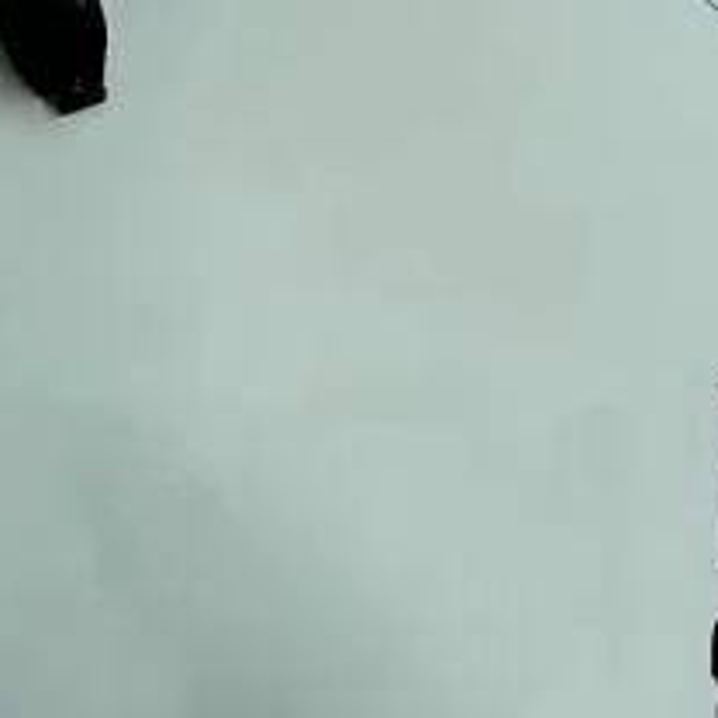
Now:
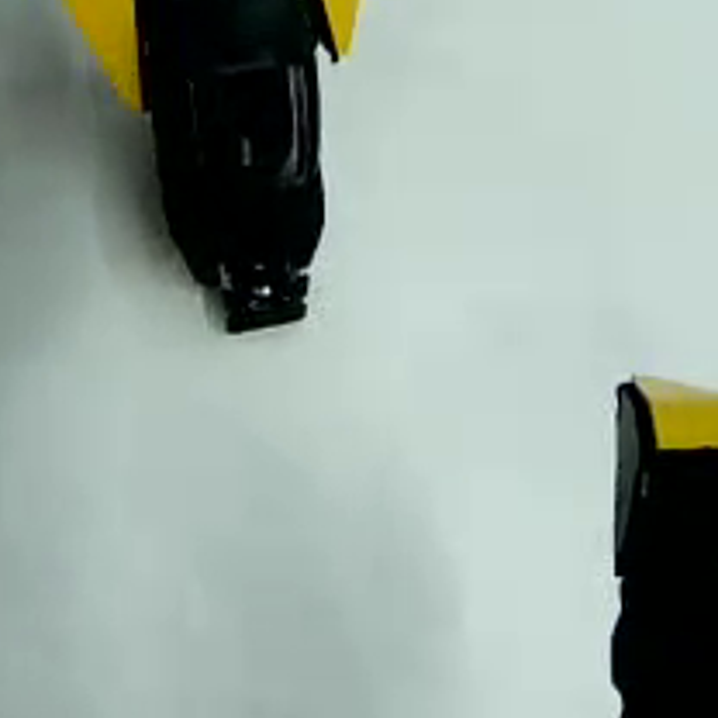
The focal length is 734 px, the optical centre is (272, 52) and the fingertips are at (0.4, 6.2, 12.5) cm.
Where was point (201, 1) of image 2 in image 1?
out of view
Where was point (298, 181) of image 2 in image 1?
[87, 3]
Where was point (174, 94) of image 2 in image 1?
out of view
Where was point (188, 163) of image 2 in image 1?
[22, 6]
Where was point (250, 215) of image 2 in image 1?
[64, 35]
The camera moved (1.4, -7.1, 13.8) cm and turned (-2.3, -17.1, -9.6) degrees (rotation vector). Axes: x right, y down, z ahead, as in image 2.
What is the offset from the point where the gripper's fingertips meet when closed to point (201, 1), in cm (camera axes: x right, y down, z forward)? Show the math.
In image 1: out of view, so can't triangulate
Depth by eye ≈ 18.6 cm
Right of the camera = (x - centre x) * depth / focal length = (201 - 272) * 18.6 / 734 = -1.8 cm
Down from the camera = (y - centre y) * depth / focal length = (1 - 52) * 18.6 / 734 = -1.3 cm
From the fingertips = (right, down, depth) - fingertips = (-1.8, -1.3, 18.6) - (0.4, 6.2, 12.5) = (-2.2, -7.5, 6.1) cm
Between the fingers? no
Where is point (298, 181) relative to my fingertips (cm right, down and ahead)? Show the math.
In image 1: (87, 3)
Lens distortion: small
With the camera's turn undone = (87, 3) rotated by (2.3, 17.1, 9.6) degrees = (322, -36)
Disparity in y = -36 - 181 = -217 px
Pixels from centre = -36 - 52 = -88 px
Depth = (focal length * move down - pixels from centre * move ahead) / disparity = (734 * (-7.1) - (-88) * 13.8) / (-217) = (-5211.4 - (-1214.4)) / (-217) = -3997 / (-217) = 18.4 cm
Right of the camera = (x - centre x) * depth / focal length = (298 - 272) * 18.4 / 734 = 0.7 cm
Down from the camera = (y - centre y) * depth / focal length = (181 - 52) * 18.4 / 734 = 3.2 cm
From the fingertips = (right, down, depth) - fingertips = (0.7, 3.2, 18.4) - (0.4, 6.2, 12.5) = (0.3, -3.0, 5.9) cm
Between the fingers? no
